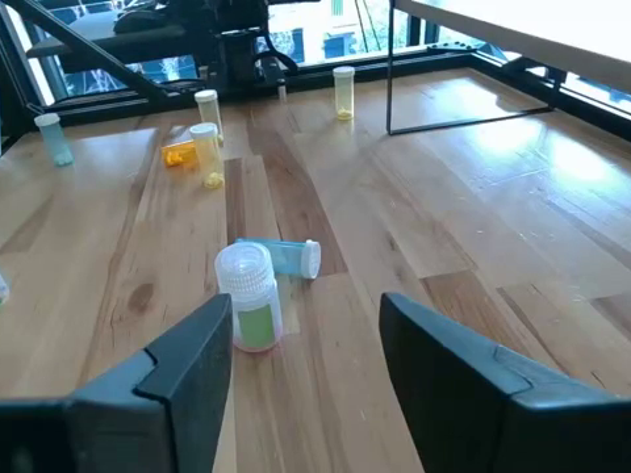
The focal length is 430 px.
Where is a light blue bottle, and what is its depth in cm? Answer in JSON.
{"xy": [55, 142], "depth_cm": 53.4}
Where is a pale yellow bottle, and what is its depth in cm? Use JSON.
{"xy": [204, 132], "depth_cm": 40.8}
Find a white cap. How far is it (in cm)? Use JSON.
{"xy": [242, 262], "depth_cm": 23.2}
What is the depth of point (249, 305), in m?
0.24
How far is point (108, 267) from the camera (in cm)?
34.8
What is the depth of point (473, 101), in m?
0.56
